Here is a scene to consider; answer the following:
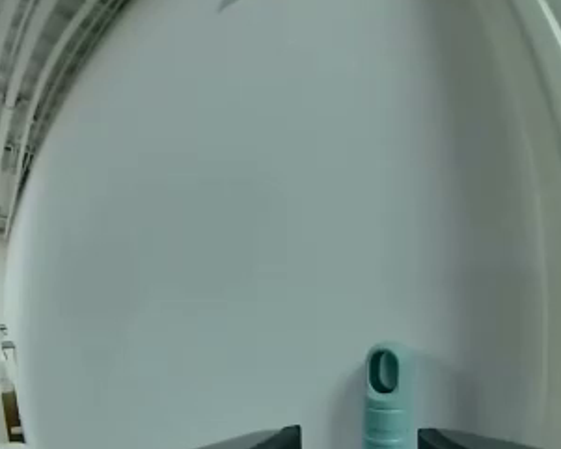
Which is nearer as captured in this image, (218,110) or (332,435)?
(332,435)

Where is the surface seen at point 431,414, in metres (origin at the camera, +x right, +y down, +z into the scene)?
(0.071, 0.092, 0.102)

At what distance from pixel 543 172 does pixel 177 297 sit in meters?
0.281

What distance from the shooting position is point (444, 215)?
0.128 m

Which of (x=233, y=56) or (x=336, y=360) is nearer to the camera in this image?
(x=336, y=360)

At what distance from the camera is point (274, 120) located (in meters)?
0.228

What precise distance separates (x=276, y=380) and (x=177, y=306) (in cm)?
12.7

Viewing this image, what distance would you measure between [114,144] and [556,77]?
0.574 meters

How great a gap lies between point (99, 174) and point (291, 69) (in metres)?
0.412

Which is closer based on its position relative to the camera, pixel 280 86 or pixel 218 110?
pixel 280 86

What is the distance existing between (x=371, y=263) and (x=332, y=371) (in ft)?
0.218

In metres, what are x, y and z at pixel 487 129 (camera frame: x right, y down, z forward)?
(0.106, -0.057, 0.125)

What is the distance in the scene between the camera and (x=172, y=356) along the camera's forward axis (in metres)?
0.241

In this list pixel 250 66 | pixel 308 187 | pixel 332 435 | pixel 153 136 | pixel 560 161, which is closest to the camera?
pixel 560 161

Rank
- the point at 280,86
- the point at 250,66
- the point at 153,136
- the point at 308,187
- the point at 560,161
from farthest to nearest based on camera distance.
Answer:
the point at 153,136 > the point at 250,66 > the point at 280,86 > the point at 308,187 > the point at 560,161

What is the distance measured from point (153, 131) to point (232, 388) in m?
0.338

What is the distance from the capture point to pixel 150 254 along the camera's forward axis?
0.302m

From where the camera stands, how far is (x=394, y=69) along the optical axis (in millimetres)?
172

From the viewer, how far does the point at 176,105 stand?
0.357m

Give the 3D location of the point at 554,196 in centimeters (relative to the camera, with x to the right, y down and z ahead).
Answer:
(11.7, -1.9, 8.9)

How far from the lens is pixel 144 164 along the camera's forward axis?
36.9cm

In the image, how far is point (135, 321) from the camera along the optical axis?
298mm

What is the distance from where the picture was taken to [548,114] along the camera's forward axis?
0.092 meters
